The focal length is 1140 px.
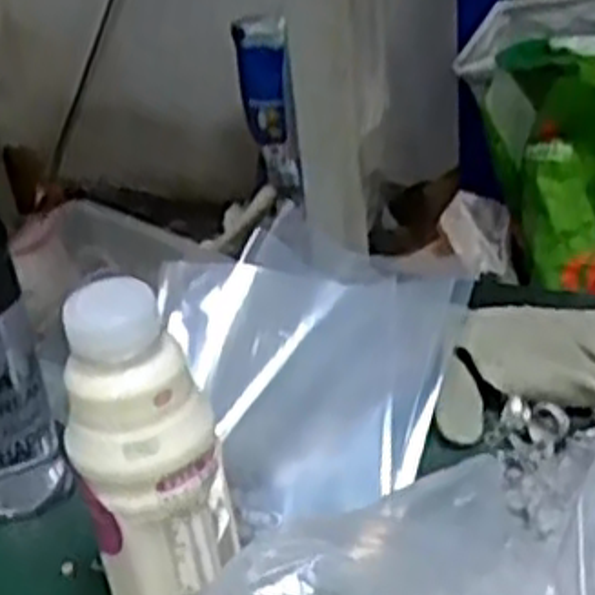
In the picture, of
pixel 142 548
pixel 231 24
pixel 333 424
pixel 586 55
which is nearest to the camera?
pixel 142 548

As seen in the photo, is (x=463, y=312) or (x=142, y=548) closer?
(x=142, y=548)

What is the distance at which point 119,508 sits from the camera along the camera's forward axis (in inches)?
19.61

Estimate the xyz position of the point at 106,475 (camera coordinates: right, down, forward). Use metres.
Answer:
(-0.083, 0.078, 0.490)

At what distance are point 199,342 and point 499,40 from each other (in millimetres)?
1189

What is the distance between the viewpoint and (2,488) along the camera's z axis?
0.651 m

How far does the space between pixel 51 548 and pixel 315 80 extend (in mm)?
335

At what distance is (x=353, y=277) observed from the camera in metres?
0.721

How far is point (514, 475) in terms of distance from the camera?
0.646 meters

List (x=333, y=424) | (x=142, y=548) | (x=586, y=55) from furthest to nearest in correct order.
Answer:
(x=586, y=55) → (x=333, y=424) → (x=142, y=548)

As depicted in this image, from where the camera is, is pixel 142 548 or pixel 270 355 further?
pixel 270 355

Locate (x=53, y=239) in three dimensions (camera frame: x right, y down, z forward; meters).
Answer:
(-0.178, -0.042, 0.832)

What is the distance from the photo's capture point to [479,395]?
2.329 ft

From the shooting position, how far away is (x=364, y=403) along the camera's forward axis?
25.86 inches

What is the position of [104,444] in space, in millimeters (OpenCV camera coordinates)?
(-83, 63, 485)

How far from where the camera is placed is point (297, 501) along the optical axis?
24.69 inches

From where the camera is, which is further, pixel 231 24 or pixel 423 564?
pixel 231 24

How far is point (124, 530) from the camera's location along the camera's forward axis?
1.681 feet

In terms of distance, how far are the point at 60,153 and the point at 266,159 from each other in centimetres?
93.1

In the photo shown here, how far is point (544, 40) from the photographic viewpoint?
65.02 inches

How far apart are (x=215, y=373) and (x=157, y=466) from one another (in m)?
0.213

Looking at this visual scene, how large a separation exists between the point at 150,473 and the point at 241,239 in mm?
342

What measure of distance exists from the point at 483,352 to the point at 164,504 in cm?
27.5
